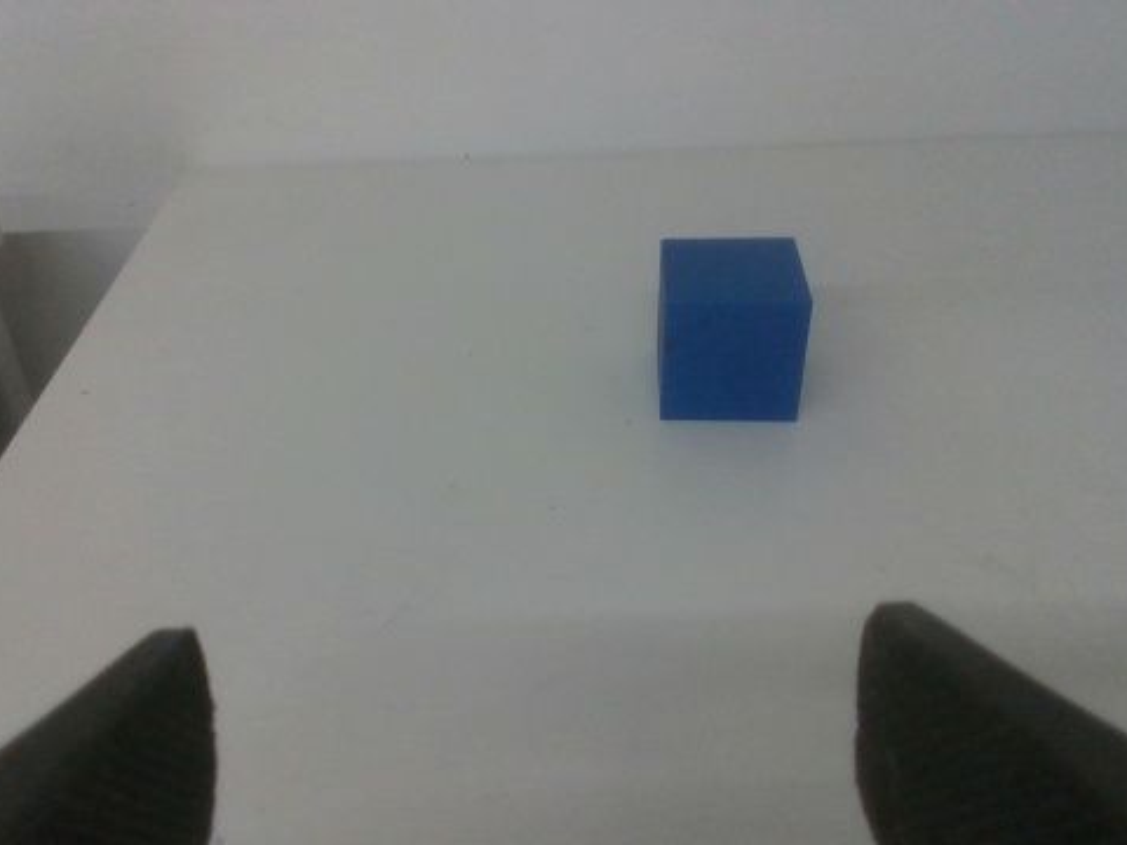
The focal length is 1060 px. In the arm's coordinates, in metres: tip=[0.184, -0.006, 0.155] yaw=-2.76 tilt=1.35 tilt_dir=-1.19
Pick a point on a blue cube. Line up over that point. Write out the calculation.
Blue cube: at (733, 329)
Where the gripper would land: below the picture
Error right in the picture ≈ 0.071 m
Error up in the picture ≈ 0.231 m
Picture right, in the arm's axes = (cos(yaw), sin(yaw)) = (cos(-2.76), sin(-2.76)) = (-0.928, -0.372)
Picture up, in the arm's axes = (-sin(yaw), cos(yaw)) = (0.372, -0.928)
Move = error right · picture right + error up · picture up = 0.071 · (-0.928, -0.372) + 0.231 · (0.372, -0.928) = (0.020, -0.241) m
Target = tip + move = (0.184, -0.006) + (0.020, -0.241) = (0.204, -0.247) m
Distance to move = √(0.020² + (-0.241)²) = 0.242 m
Lined up before moving (within 0.02 m)? 0.242 ≥ 0.02, so no
